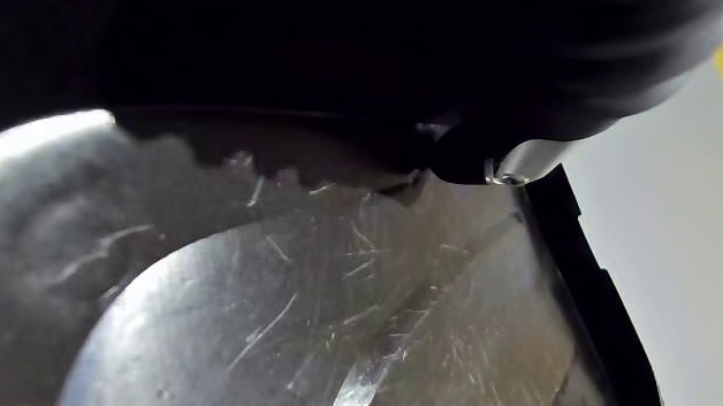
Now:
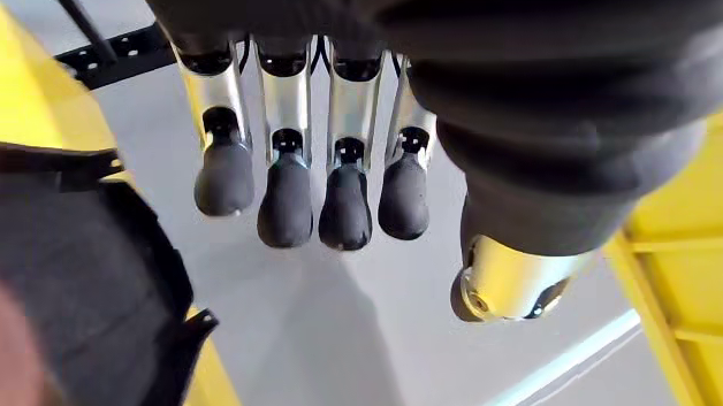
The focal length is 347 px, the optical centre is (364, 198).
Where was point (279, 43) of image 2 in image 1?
on the gripper
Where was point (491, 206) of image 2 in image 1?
on the gripper
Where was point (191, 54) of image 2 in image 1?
on the gripper
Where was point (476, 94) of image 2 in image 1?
on the gripper
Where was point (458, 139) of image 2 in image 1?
on the gripper
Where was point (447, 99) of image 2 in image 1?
on the gripper
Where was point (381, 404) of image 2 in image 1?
out of view
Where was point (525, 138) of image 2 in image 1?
on the gripper
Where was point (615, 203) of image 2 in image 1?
on the gripper
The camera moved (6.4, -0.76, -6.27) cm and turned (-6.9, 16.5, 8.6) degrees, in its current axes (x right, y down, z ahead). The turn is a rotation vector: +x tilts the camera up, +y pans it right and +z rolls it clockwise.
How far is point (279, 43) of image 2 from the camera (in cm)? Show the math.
Match in image 1: it moves with the camera, so can't triangulate
Estimated depth ≈ 10.8 cm
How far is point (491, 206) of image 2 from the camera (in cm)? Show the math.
Match in image 1: it moves with the camera, so can't triangulate
Estimated depth ≈ 8.4 cm
